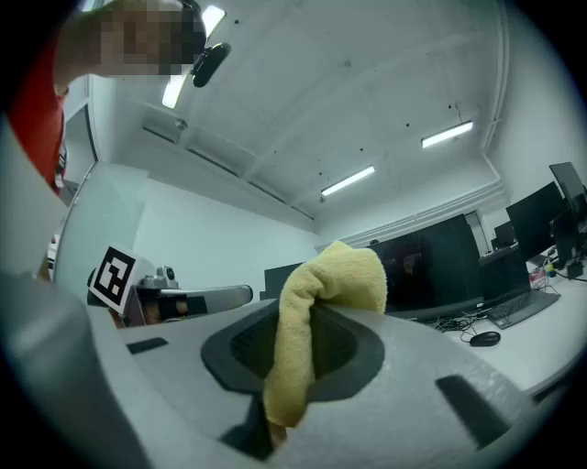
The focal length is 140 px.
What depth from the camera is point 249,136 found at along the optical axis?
222.6cm

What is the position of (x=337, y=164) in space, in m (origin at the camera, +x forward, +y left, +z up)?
(2.945, -0.991, 1.516)

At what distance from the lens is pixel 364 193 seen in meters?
3.709

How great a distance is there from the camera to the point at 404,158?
2536 mm

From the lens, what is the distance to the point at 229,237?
2457 mm

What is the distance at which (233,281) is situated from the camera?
2235mm

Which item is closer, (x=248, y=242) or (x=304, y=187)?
(x=248, y=242)

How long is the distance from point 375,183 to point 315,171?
1.772m

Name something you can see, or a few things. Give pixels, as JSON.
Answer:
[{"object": "cloth", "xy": [295, 322]}, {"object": "monitor", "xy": [441, 267]}]

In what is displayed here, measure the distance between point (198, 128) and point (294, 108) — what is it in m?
1.782

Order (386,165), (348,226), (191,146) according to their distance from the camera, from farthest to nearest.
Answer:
(348,226), (386,165), (191,146)

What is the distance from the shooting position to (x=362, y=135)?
7.237ft

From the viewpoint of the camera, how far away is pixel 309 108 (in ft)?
5.732

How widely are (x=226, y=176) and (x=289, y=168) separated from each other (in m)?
1.445

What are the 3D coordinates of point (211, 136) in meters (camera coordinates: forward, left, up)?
(2.113, 1.603, 1.805)

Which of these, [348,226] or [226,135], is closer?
[226,135]

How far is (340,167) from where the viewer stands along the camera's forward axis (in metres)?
3.015

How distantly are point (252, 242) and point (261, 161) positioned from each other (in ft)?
5.560
